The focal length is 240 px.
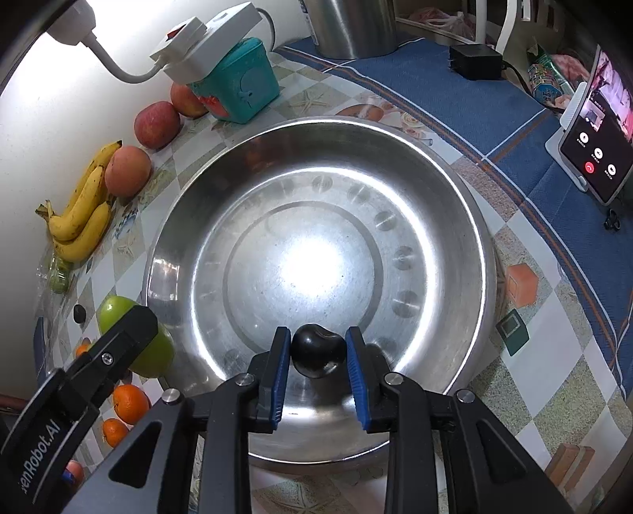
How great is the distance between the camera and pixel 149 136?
0.771 ft

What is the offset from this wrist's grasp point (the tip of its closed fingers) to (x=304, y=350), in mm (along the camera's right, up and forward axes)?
(-6, -2, -16)

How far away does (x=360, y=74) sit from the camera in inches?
8.15

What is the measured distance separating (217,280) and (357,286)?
0.103 meters

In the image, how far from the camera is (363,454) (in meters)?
0.091

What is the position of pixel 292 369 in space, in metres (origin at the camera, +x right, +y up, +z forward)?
(-0.014, -0.060, 0.140)

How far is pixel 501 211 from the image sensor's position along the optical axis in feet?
0.427

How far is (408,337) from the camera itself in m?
0.128

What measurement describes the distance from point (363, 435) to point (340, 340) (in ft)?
0.177

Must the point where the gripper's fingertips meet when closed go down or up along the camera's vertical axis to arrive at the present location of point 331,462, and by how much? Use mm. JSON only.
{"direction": "down", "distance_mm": 57}

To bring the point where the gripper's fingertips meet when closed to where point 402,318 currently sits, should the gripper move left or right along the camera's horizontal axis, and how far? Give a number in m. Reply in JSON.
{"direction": "right", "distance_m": 0.050}

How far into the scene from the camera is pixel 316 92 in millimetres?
212

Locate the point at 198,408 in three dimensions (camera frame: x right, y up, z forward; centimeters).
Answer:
(-3.9, -4.6, 6.5)

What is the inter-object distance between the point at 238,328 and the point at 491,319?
153mm

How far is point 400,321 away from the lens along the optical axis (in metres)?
0.133

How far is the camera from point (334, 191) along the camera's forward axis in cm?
16.6

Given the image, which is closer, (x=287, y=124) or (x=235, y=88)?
(x=287, y=124)

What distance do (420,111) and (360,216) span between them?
129 millimetres

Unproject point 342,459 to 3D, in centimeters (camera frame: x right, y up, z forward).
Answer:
(1.3, -9.1, 9.2)

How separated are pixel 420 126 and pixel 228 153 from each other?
16.3 cm

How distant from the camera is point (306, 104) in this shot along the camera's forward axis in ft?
0.684

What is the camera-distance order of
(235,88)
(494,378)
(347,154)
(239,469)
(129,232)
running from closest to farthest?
1. (239,469)
2. (494,378)
3. (347,154)
4. (235,88)
5. (129,232)

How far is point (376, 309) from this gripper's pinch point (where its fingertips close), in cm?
3.9

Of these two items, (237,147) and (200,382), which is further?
(237,147)

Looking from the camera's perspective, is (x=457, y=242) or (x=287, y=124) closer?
(x=457, y=242)

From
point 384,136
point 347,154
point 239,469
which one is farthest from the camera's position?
point 347,154

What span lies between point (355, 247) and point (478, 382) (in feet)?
0.382
